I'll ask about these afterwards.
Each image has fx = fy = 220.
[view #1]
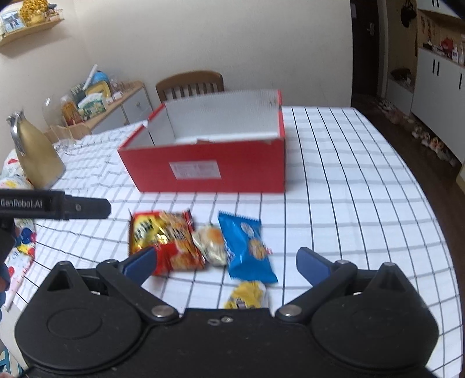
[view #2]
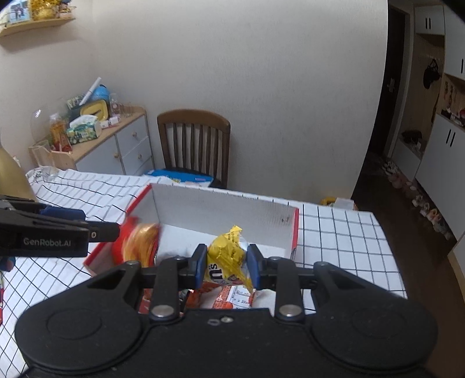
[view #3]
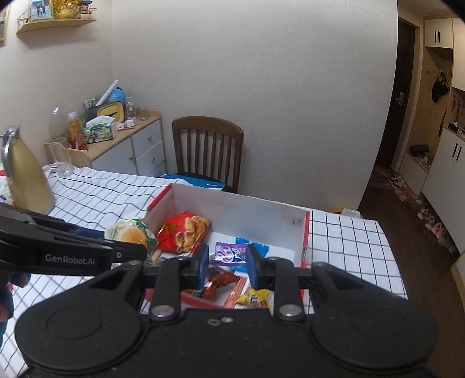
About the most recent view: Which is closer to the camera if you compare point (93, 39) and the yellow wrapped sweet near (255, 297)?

the yellow wrapped sweet near (255, 297)

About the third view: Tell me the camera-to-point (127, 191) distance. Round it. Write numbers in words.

sixty centimetres

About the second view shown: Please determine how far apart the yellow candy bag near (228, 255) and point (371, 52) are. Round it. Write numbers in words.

one hundred eighteen centimetres

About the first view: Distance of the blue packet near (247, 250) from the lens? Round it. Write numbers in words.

twenty-four centimetres

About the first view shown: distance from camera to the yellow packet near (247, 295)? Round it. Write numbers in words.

twenty-one centimetres

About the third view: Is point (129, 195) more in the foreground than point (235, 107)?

yes

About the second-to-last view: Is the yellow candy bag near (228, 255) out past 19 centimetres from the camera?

no

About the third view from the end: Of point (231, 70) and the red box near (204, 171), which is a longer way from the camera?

point (231, 70)

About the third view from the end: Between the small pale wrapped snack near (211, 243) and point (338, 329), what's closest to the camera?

point (338, 329)

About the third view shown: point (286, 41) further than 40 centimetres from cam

yes

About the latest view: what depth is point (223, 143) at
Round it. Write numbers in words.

one hundred sixteen centimetres

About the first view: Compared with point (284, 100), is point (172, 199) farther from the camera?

no

